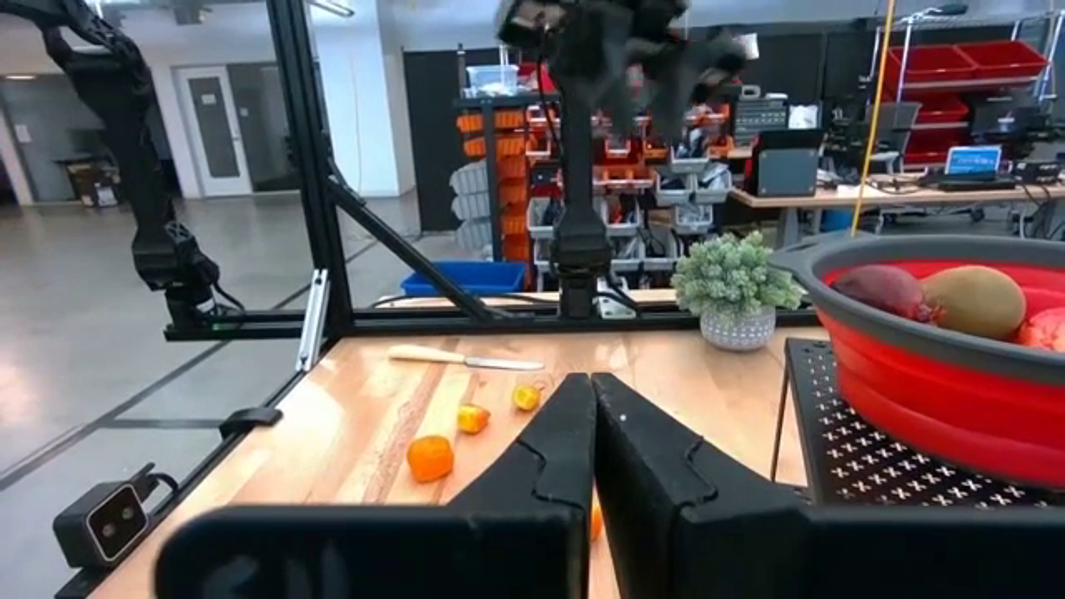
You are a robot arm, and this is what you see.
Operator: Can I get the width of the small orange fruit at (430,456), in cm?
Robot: 4
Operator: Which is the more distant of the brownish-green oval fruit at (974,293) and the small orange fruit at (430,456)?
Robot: small orange fruit
